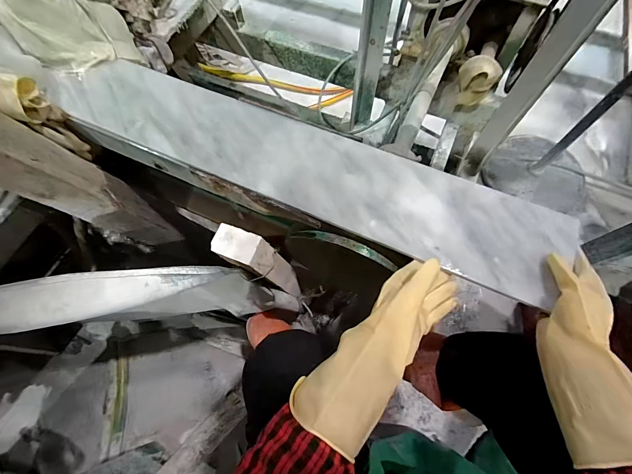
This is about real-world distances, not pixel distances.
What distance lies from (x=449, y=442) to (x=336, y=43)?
6.423 feet

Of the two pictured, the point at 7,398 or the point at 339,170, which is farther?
the point at 7,398

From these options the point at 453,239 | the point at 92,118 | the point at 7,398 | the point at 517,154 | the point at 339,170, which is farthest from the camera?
the point at 517,154

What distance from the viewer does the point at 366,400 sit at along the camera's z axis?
31.1 cm

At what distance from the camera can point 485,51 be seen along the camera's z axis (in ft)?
2.60

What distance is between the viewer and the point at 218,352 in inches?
43.55

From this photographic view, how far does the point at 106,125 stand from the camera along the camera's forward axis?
0.55 metres

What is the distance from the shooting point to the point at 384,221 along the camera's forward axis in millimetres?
456

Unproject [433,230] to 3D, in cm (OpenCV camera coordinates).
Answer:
(16.9, -0.9, 44.7)

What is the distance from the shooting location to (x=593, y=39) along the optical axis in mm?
1650

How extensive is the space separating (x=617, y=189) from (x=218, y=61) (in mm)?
1952

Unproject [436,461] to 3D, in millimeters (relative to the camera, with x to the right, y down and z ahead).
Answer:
(172, 320, 444)

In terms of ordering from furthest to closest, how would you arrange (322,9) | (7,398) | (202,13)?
(322,9)
(7,398)
(202,13)

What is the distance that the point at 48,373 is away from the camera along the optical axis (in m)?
1.08

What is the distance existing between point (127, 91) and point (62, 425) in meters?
1.09

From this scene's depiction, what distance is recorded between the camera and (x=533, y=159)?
1.35 meters

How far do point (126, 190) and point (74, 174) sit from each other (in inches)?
4.27

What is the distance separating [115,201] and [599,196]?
1.77 metres

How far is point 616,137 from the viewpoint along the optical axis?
1.45 m

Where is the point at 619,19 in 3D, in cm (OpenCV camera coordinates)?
(166.1, -118.9, 170.0)

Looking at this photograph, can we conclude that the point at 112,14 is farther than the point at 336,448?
Yes

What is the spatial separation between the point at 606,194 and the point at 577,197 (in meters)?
0.14

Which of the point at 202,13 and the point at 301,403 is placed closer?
the point at 301,403
